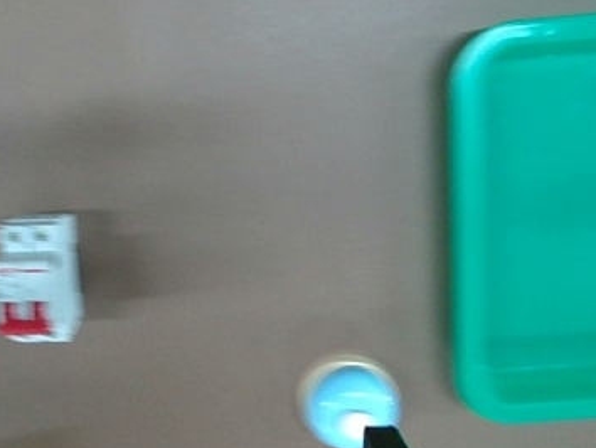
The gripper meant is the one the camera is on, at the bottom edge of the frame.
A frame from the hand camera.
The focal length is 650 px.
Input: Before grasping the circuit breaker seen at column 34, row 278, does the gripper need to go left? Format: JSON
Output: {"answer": true}
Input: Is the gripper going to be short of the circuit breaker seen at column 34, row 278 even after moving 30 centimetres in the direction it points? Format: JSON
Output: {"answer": false}
